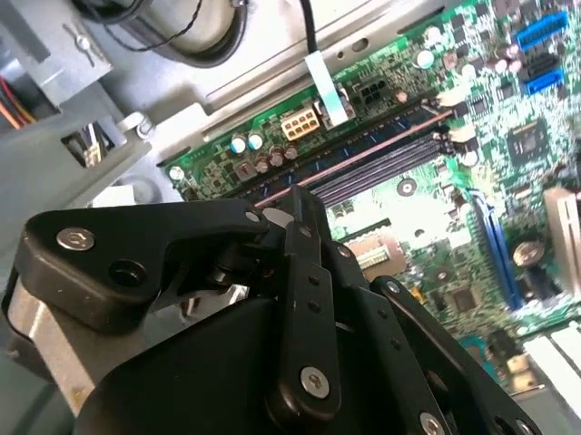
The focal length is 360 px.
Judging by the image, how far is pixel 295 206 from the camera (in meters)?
0.14

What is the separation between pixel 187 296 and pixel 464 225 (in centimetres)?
19.5

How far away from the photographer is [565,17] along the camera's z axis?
17.3 cm

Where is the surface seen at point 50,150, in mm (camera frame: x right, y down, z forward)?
(-95, -26, 141)

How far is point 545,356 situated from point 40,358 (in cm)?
31.5

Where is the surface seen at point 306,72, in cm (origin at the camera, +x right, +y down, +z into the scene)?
(0.9, -8.0, 19.7)

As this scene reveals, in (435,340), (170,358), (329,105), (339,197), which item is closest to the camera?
(170,358)

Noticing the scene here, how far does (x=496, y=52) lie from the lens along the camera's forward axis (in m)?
0.18

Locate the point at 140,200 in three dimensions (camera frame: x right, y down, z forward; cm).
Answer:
(-9.7, -1.1, 23.3)

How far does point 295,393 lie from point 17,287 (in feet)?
0.18

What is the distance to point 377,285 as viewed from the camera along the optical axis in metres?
0.11

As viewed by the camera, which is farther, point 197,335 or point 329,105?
point 329,105

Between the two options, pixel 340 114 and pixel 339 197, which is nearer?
pixel 340 114

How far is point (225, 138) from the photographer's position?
203mm

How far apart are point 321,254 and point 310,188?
0.10 metres

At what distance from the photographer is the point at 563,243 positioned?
22.5 centimetres

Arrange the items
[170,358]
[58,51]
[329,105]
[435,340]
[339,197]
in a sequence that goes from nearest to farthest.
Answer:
1. [170,358]
2. [435,340]
3. [58,51]
4. [329,105]
5. [339,197]

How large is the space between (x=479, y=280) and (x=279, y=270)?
20.9 cm

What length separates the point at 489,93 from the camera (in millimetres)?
194

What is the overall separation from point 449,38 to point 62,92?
185 millimetres

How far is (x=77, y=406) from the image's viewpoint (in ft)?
0.20

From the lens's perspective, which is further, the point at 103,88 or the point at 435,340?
the point at 103,88

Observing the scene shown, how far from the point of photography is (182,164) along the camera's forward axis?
21.1 centimetres
